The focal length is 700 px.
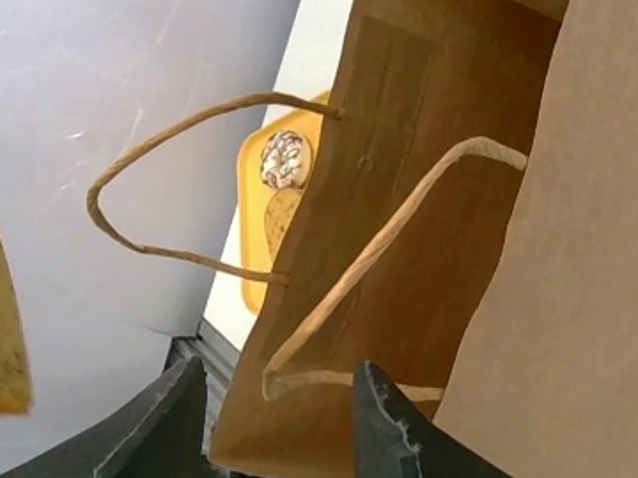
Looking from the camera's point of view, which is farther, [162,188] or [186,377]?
[162,188]

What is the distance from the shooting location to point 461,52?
0.295 meters

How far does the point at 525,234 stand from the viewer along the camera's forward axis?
0.200m

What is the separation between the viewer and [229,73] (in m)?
0.861

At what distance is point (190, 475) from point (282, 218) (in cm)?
64.2

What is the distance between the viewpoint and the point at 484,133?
31.1 centimetres

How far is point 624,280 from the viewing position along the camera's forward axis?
23.9 cm

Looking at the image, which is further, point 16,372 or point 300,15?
point 300,15

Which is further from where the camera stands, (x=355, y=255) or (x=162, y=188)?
(x=162, y=188)

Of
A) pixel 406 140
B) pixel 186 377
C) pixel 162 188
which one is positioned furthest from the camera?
pixel 162 188

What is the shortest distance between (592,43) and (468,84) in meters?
0.109

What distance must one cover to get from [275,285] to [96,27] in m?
0.565

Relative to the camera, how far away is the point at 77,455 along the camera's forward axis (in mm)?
89

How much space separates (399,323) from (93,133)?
0.562 meters

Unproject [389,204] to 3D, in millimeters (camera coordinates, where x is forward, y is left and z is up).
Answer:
(299, -30, 14)

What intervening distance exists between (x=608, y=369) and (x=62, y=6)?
66.4cm

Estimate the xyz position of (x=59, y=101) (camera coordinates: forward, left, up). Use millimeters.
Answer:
(753, 279, 147)

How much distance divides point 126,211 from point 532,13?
24.64 inches

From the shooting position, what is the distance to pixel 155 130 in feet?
2.714

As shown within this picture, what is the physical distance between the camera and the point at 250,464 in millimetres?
295

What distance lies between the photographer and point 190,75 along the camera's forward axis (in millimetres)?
831

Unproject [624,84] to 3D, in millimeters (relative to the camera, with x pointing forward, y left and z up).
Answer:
(204, -88, 44)

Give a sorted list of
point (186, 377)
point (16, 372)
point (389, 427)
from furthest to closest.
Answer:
point (16, 372) → point (186, 377) → point (389, 427)
